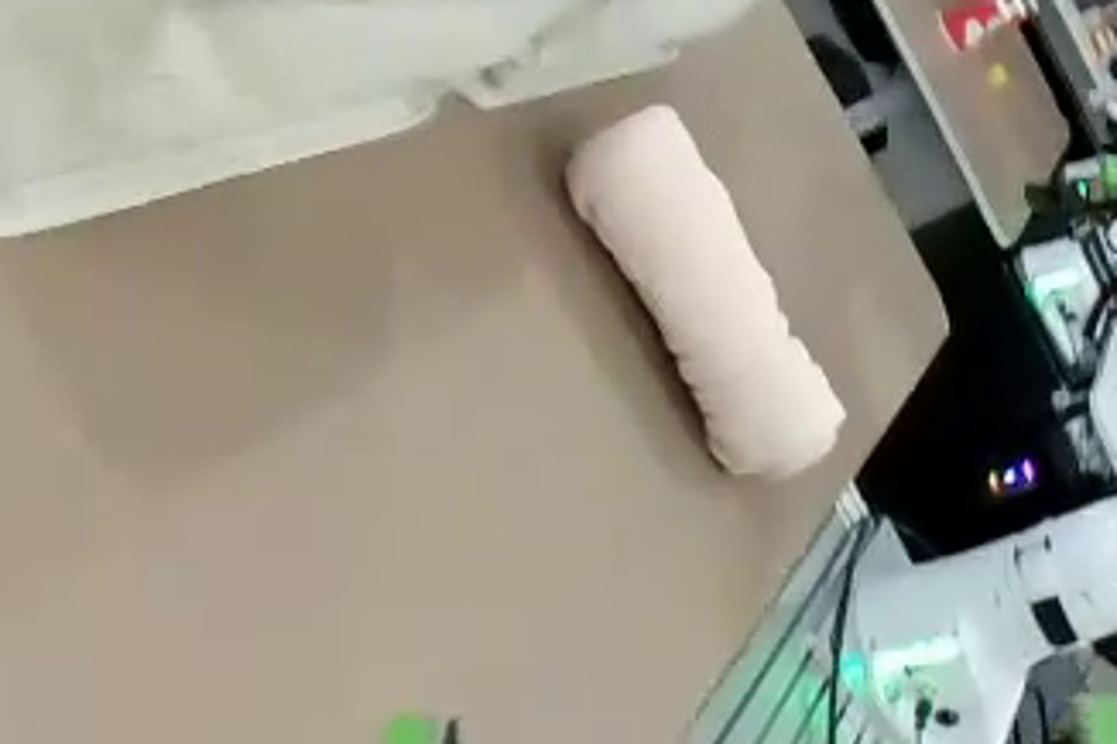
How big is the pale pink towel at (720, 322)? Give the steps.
True span ≈ 21.5 cm
Edge pixels: (610, 126), (803, 469)
Span in the image = √((803 - 610)² + (469 - 126)²) = 394 px
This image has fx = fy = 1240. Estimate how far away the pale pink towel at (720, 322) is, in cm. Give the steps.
Distance = focal length · true span / span in the image = 1240 · 21.5 / 394 = 67.7 cm
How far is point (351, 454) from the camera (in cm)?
47.1
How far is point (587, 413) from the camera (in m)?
0.62
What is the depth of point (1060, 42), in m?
3.59
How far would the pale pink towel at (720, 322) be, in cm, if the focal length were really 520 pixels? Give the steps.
Distance = focal length · true span / span in the image = 520 · 21.5 / 394 = 28.4 cm
